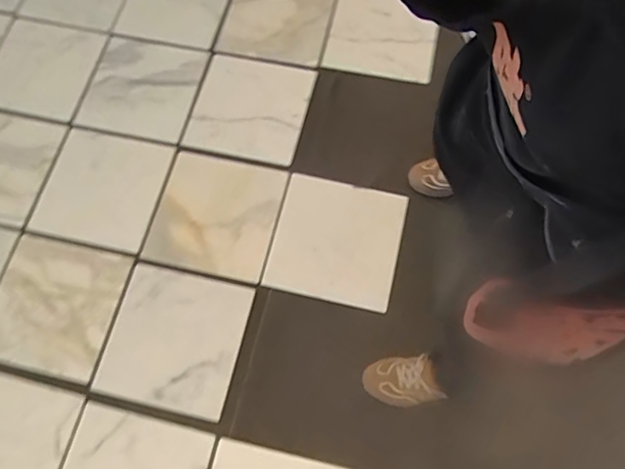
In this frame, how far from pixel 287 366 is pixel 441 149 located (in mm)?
678

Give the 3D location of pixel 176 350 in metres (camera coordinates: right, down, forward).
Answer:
(-0.333, 0.284, 1.294)

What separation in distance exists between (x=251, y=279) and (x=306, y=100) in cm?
55.8

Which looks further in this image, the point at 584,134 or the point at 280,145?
the point at 280,145

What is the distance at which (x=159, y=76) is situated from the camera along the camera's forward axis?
5.350 ft

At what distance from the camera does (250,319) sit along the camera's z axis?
4.312ft

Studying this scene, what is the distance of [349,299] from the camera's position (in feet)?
4.38

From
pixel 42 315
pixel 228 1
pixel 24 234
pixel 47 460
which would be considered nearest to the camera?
pixel 47 460

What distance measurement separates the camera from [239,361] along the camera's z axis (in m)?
1.28

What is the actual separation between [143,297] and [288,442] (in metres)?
0.51

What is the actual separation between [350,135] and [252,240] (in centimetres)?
41.0

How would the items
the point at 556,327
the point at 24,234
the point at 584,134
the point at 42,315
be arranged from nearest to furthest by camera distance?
the point at 584,134, the point at 556,327, the point at 42,315, the point at 24,234

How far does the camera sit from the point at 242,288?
133.8 centimetres

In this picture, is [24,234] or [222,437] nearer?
[222,437]

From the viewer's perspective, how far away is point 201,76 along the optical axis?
160.8 cm

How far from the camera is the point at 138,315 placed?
4.370 feet

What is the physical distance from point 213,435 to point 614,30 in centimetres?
116.8

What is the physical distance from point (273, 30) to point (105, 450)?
1.25 metres

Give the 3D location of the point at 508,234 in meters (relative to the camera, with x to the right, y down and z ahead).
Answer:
(0.284, 0.001, 0.763)

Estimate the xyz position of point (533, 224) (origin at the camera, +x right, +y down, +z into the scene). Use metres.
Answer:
(0.306, -0.014, 0.729)

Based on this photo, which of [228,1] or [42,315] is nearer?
[42,315]

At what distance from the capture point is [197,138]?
1541 millimetres

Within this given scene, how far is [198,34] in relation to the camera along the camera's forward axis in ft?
5.47
